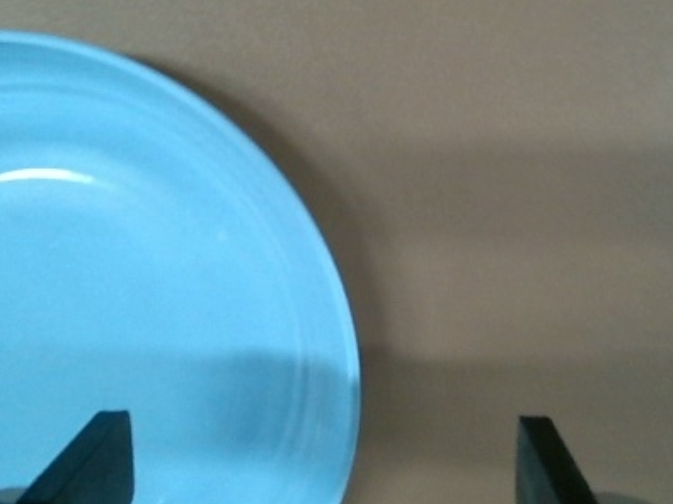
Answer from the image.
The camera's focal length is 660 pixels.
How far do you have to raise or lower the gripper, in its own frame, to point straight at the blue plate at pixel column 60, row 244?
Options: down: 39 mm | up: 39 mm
up: 39 mm
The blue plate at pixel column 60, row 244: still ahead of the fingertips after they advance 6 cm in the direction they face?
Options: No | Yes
No
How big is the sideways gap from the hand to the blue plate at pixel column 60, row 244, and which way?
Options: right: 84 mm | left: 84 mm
left: 84 mm
